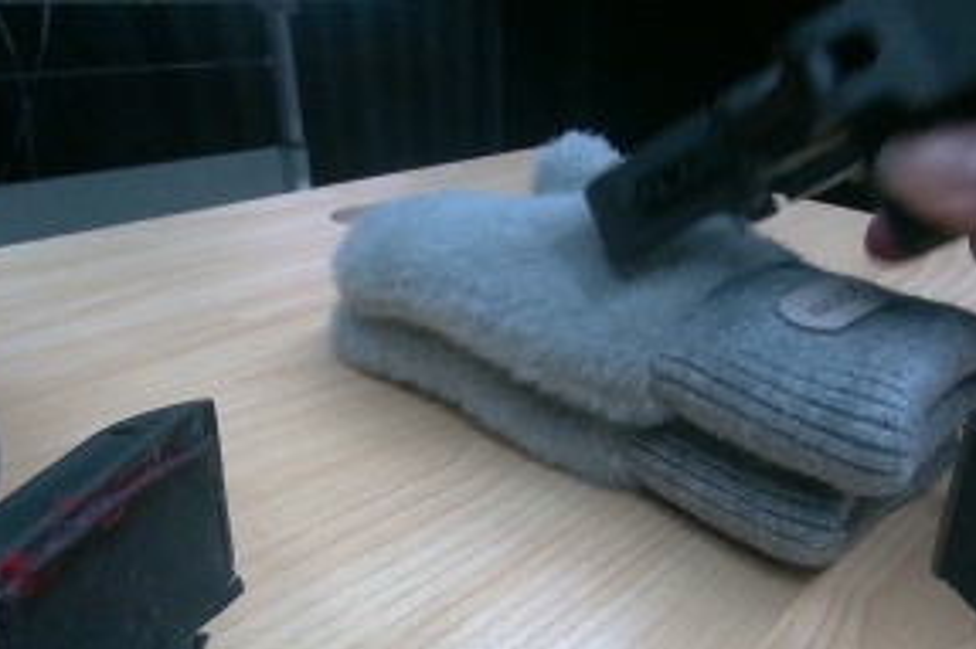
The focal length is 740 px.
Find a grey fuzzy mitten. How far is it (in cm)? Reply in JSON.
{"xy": [831, 372], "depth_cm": 16.5}
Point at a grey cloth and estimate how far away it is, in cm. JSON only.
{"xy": [766, 504], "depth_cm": 18.5}
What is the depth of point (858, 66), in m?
0.145
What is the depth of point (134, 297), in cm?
35.8
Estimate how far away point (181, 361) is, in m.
0.298
